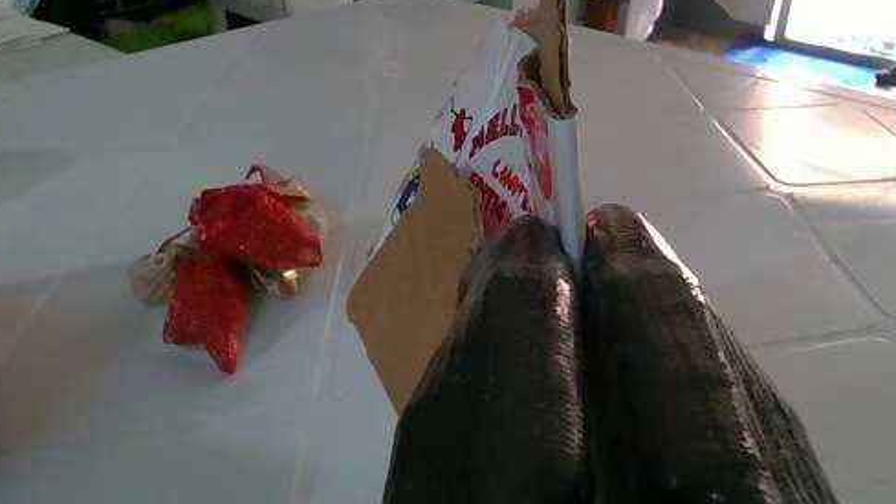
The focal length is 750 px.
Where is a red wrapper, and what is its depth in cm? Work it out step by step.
Location: (209, 297)
Opposite edges: (201, 345), (219, 251)
Size in pixels = √((219 - 201)² + (345 - 251)²) = 96 px
Real size ≈ 3.4 cm
Distance = focal length × real size / size in pixels = 750 × 3.4 / 96 = 26.6 cm
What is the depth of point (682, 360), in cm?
6.7
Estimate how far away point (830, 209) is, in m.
0.396
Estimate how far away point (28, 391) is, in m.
0.247
